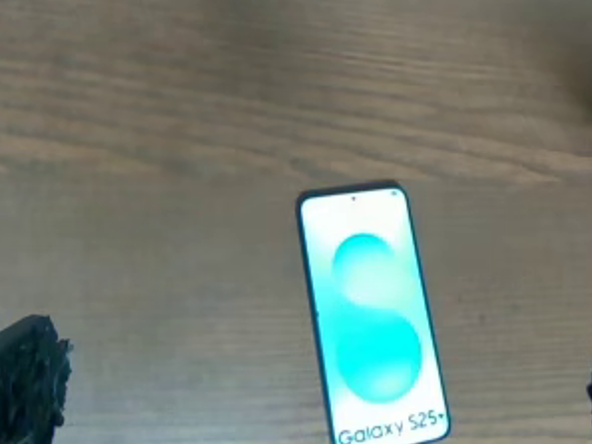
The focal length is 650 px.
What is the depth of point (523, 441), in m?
0.413
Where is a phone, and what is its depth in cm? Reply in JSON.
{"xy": [367, 297], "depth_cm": 40.3}
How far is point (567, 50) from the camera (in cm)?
52.4
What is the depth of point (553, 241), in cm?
46.4
